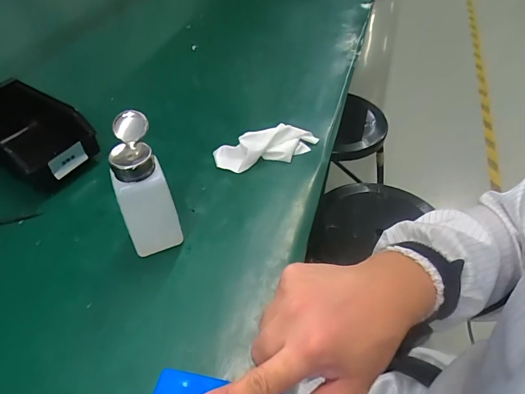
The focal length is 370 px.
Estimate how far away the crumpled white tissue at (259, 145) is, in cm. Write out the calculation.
Edge pixels: (215, 164), (317, 137)
Real size ≈ 15.2 cm
Size in pixels = √((317 − 215)² + (164 − 137)²) = 106 px
Distance from the camera = focal length × real size / size in pixels = 370 × 15.2 / 106 = 53.1 cm
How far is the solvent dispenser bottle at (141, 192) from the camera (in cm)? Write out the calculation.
Edge pixels: (118, 114), (161, 251)
Real size ≈ 15.1 cm
Size in pixels = √((161 − 118)² + (251 − 114)²) = 144 px
Distance from the camera = focal length × real size / size in pixels = 370 × 15.1 / 144 = 38.8 cm
